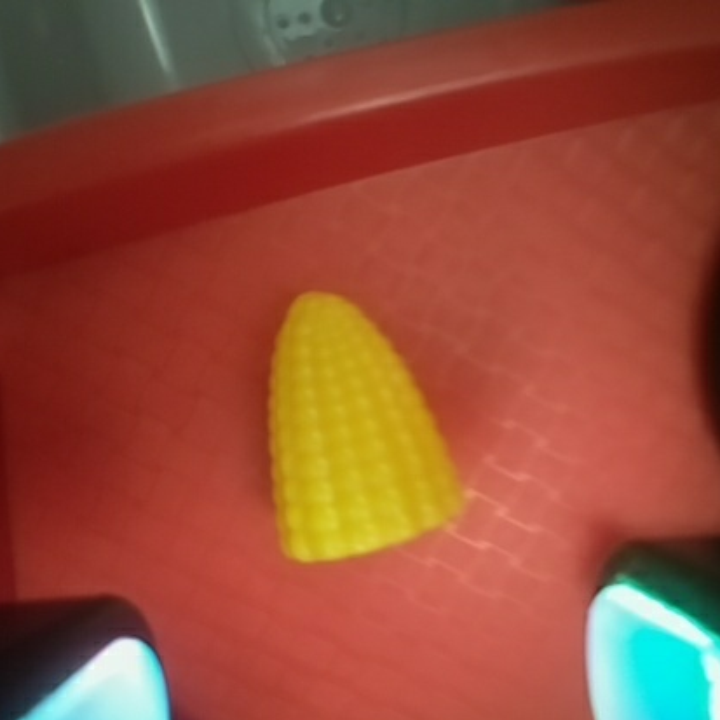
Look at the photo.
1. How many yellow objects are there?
Just one.
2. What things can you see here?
I can see a yellow piece of toy-like corn on a red tray, a grey surface with some round details behind it, and dark gripper fingers with bright pale-blue and turquoise faces at the bottom corners.
3. How long would the corn at column 354, row 436 be if I held it up to a ruler?
roughly 4.3 centimeters
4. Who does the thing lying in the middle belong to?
I can't tell from the photo who owns it.
5. What's the actual width across the corn at column 354, row 436?
roughly 2.6 centimeters
